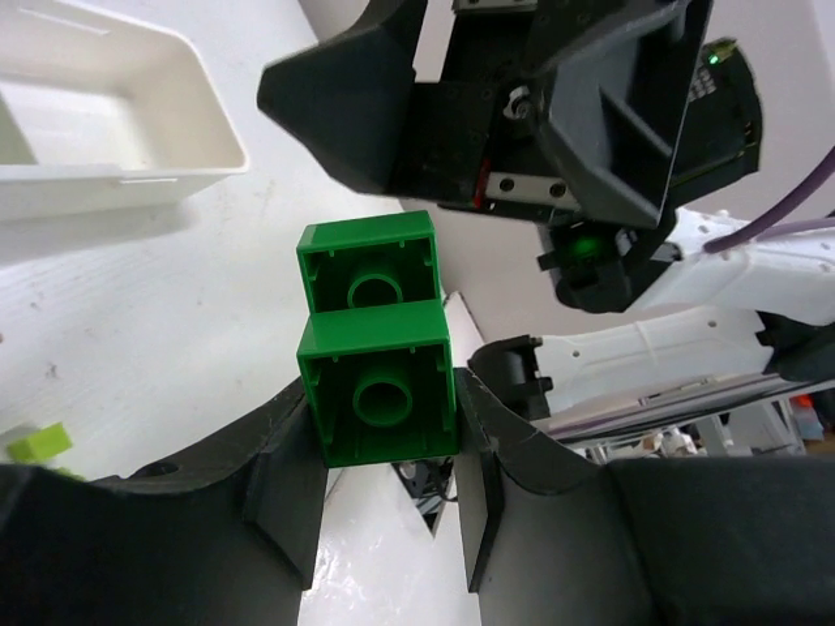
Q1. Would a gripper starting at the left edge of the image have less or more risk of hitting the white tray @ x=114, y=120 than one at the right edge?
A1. More

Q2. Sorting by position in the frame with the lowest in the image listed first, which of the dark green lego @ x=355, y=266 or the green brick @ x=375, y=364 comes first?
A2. The green brick

